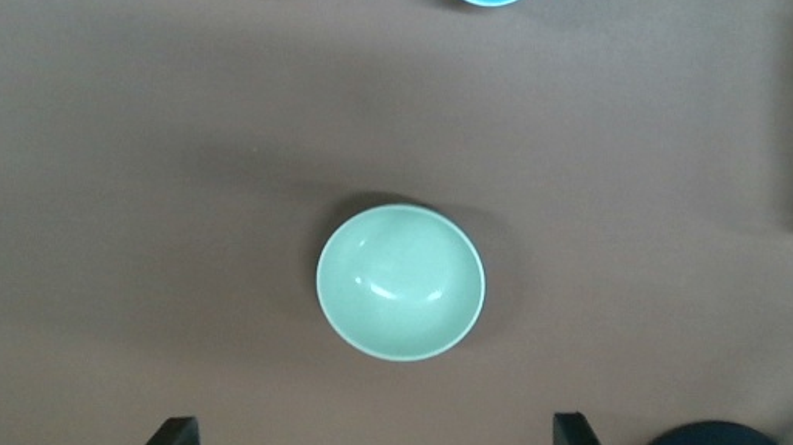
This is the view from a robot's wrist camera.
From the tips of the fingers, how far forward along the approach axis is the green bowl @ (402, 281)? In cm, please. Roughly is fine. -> approximately 36 centimeters
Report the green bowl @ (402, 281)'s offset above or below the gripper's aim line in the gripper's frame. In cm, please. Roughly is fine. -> down by 5 centimeters
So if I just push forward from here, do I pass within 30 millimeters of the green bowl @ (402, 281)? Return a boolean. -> false
